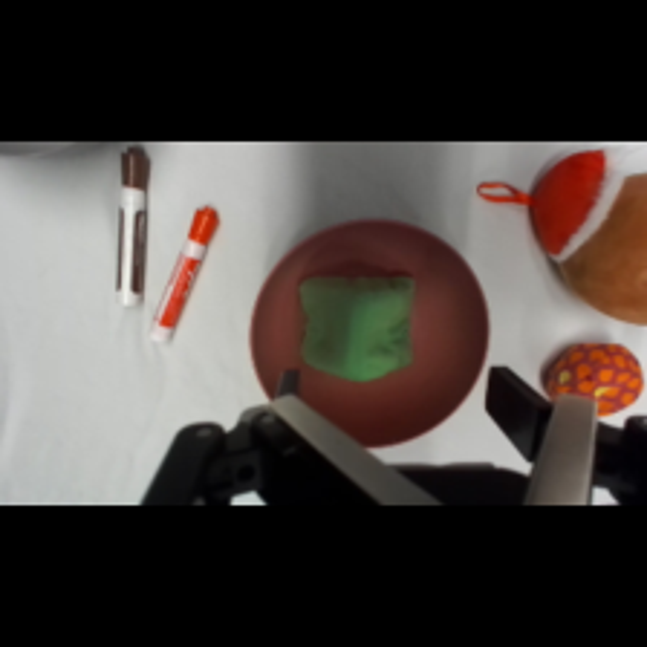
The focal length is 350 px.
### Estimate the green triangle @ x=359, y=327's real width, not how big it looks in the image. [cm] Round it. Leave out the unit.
9

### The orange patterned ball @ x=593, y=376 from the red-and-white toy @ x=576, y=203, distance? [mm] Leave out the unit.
140

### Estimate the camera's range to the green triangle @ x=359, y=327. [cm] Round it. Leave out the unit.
27

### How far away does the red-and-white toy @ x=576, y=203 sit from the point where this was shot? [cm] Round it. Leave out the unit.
25

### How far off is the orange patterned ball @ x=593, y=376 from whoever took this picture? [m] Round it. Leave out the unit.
0.29

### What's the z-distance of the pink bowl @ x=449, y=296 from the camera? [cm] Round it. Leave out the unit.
28

